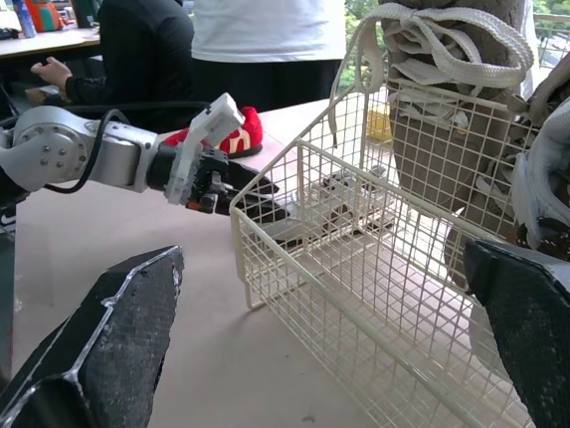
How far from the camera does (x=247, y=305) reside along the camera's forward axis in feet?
1.14

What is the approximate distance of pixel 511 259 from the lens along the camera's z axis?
0.08m

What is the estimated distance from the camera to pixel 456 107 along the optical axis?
0.25 metres

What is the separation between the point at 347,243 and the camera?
41.0 centimetres

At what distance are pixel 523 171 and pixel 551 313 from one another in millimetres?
133

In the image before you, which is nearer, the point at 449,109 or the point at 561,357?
the point at 561,357

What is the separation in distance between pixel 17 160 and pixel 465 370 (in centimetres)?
38.6

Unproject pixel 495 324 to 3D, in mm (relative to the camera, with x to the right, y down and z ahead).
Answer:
(49, 26, 87)

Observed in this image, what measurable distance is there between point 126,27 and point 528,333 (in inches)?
41.53

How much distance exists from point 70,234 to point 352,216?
32.8 centimetres

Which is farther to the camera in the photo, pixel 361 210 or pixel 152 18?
pixel 152 18

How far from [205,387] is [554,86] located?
29.2 centimetres

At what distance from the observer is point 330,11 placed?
86.4 centimetres

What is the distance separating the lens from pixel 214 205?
14.49 inches

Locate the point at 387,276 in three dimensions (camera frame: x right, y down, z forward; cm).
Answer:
(9.8, 6.0, 36.9)

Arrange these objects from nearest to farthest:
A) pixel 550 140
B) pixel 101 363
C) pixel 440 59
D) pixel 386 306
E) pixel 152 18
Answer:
pixel 101 363 → pixel 550 140 → pixel 440 59 → pixel 386 306 → pixel 152 18

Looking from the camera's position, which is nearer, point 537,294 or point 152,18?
point 537,294

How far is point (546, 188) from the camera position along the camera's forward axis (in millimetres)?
168

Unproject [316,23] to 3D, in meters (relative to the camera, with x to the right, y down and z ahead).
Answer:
(0.071, -0.427, 0.862)

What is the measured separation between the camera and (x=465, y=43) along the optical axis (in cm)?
22.5

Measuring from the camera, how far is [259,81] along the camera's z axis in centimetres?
89.5

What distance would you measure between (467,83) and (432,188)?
89 mm

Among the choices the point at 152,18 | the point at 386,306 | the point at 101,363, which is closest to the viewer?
the point at 101,363
